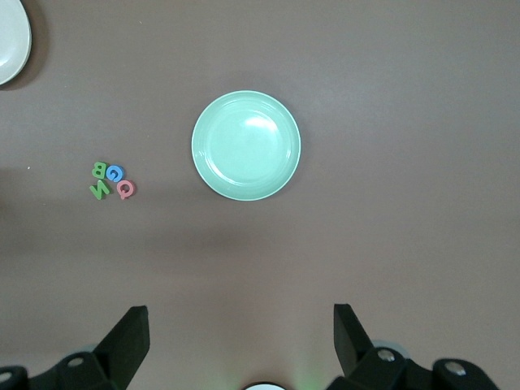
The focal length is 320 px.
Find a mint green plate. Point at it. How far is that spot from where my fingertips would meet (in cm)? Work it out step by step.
Where the fingertips would meet: pixel (241, 310), depth ≈ 16.4 cm
Mint green plate: pixel (246, 145), depth ≈ 59.2 cm
Ahead = object depth − fingertip depth = 59.2 − 16.4 = 42.8 cm
Right of the fingertips ≈ -1.8 cm
Down from the fingertips ≈ -15.5 cm
Distance = √(ahead² + right² + down²) = √(42.8² + (-1.8)² + (-15.5)²) = 45.6 cm
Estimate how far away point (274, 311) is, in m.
0.656
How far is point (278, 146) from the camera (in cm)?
59.1
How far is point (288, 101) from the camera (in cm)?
57.9
